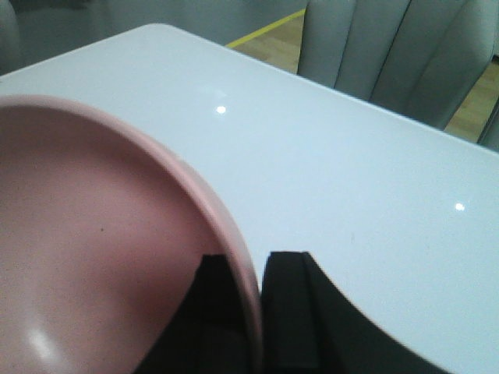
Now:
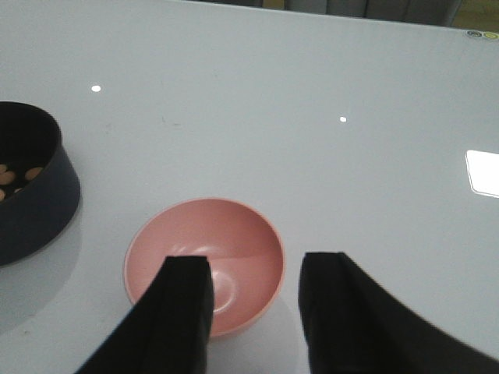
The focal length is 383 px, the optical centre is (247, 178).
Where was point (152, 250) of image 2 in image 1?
out of view
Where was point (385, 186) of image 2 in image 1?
out of view
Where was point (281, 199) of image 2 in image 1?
out of view
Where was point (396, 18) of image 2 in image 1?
out of view
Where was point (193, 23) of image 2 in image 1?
[394, 147]
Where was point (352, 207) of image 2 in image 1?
out of view
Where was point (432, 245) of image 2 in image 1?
out of view
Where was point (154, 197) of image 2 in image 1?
out of view
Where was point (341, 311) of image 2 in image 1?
on the gripper
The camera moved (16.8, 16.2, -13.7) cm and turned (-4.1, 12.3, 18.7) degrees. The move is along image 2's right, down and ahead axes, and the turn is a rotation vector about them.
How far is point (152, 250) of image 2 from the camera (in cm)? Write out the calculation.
Same point in image 1: out of view, so can't triangulate
Depth by eye ≈ 34.6 cm
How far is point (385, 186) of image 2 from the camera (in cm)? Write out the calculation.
Same point in image 1: out of view, so can't triangulate
Depth by eye ≈ 45.6 cm
